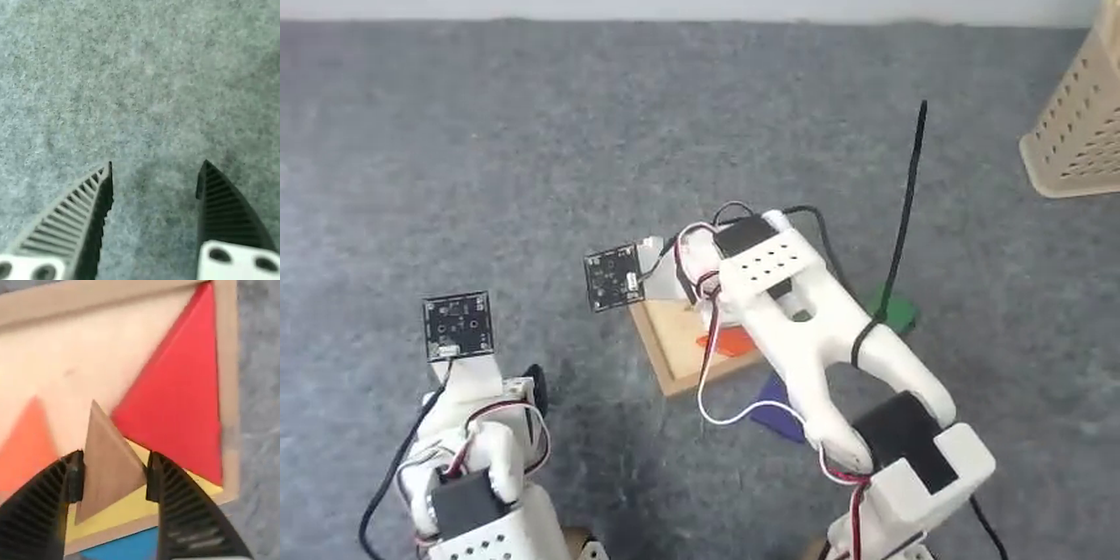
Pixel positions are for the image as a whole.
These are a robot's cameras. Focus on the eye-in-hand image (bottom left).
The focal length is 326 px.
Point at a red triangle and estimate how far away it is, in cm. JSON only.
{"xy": [175, 395], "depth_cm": 13.9}
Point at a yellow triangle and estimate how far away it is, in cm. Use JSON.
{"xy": [121, 515], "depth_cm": 15.7}
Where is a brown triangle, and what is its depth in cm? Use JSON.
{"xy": [105, 479], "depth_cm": 12.3}
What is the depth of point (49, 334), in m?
0.124
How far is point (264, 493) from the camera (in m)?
0.188
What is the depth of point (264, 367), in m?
0.156
